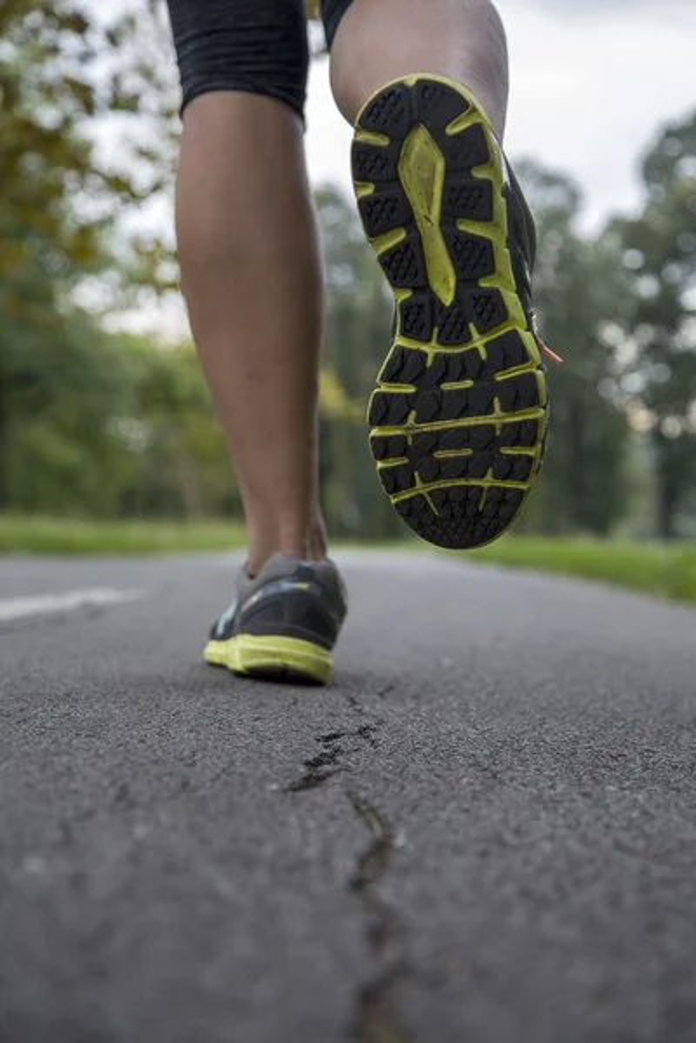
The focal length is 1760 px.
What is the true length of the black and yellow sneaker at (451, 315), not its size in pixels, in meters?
0.270 meters
